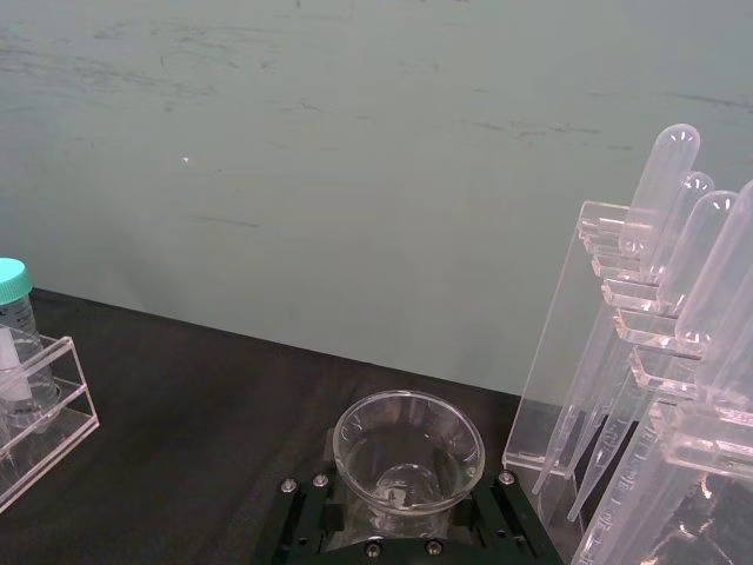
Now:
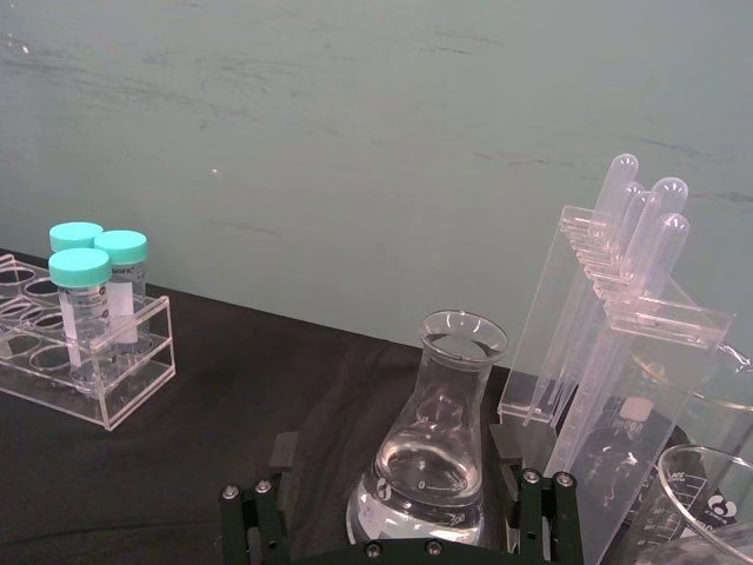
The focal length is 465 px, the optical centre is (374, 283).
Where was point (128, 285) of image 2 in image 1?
[5, 331]
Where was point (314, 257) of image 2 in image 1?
[303, 251]
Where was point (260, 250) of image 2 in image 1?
[244, 245]
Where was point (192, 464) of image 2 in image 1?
[91, 564]
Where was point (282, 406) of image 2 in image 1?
[226, 466]
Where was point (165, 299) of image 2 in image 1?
[68, 340]
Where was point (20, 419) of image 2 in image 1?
out of view
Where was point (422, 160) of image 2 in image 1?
[417, 136]
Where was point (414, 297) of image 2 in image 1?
[417, 292]
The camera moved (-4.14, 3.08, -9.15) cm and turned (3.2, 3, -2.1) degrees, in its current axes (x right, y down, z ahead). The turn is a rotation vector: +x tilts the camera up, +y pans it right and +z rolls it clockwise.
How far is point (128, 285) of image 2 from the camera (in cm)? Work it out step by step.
Match in image 1: (5, 331)
Lens distortion: small
Corrected for the turn = (5, 331) rotated by (-3.2, -3, 2.1) degrees = (-41, 345)
Disparity in x = -41 - 128 = -169 px
Pixels from centre = -41 - 374 = -415 px
Depth = (focal length * move right - pixels from centre * move ahead) / disparity = (465 * (-4.14) - (-415) * (-9.15)) / (-169) = (-1925.1 - 3797.25) / (-169) = -5722.35 / (-169) = 33.9 cm
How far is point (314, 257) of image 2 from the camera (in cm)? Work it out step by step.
Match in image 1: (303, 251)
Lens distortion: small
Corrected for the turn = (303, 251) rotated by (-3.2, -3, 2.1) degrees = (279, 274)
Disparity in x = 279 - 314 = -35 px
Pixels from centre = 279 - 374 = -95 px
Depth = (focal length * move right - pixels from centre * move ahead) / disparity = (465 * (-4.14) - (-95) * (-9.15)) / (-35) = (-1925.1 - 869.25) / (-35) = -2794.35 / (-35) = 79.8 cm
